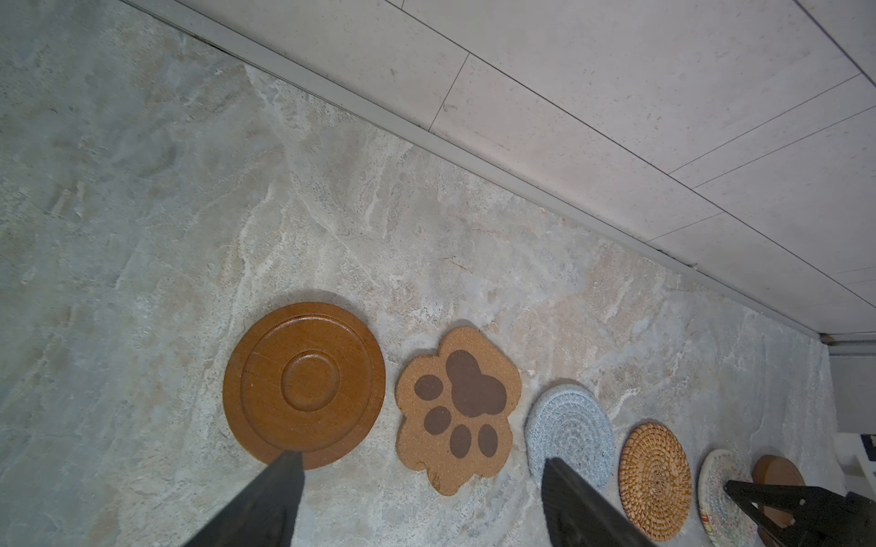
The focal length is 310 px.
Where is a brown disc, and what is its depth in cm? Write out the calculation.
Position in the image: (305, 373)
Opposite edges: (225, 373), (384, 395)
Apparent size = sqrt((384 - 225)^2 + (395 - 373)^2) = 161 px
Physical size: about 11.0 cm
Depth = focal length * physical size / apparent size = 310 * 11.0 / 161 = 21.2 cm
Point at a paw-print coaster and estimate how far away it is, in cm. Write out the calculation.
Position in the image: (457, 388)
Opposite edges: (405, 465), (510, 361)
Apparent size = sqrt((510 - 405)^2 + (465 - 361)^2) = 148 px
Physical size: about 12.3 cm
Depth = focal length * physical size / apparent size = 310 * 12.3 / 148 = 25.8 cm
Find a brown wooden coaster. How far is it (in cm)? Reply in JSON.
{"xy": [777, 470], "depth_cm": 40.1}
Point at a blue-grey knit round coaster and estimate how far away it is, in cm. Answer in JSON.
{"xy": [567, 422], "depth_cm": 29.9}
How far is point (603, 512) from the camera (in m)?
0.069
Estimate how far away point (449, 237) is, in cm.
29.5
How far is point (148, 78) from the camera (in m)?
0.227
